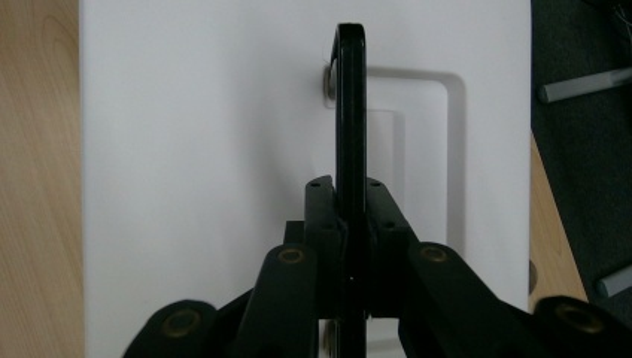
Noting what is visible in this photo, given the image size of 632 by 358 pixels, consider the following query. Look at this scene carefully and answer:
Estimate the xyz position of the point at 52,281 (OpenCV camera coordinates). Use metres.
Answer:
(-0.221, 0.085, 0.270)

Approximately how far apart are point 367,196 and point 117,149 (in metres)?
0.118

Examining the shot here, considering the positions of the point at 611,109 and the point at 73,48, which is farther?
the point at 611,109

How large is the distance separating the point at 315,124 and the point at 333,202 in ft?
0.275

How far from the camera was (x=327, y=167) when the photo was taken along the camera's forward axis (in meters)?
0.172

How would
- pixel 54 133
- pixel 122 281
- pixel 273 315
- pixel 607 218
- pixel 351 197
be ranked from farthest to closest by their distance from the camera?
pixel 607 218
pixel 54 133
pixel 122 281
pixel 351 197
pixel 273 315

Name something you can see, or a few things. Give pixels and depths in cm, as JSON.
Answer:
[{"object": "lid", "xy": [201, 149], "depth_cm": 15.9}]

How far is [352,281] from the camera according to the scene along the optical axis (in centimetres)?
8.5

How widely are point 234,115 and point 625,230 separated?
1710 millimetres

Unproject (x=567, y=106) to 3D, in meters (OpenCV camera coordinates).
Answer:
(0.988, -0.287, 1.255)

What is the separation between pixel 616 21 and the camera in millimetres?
1321

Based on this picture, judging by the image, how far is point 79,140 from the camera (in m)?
0.282

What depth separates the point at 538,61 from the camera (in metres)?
1.243

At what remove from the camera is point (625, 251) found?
4.171 feet

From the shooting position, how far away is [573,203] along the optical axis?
4.043 ft

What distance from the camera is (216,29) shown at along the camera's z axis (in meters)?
0.157

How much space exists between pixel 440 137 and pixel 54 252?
318 mm

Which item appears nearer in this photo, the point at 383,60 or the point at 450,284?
the point at 450,284
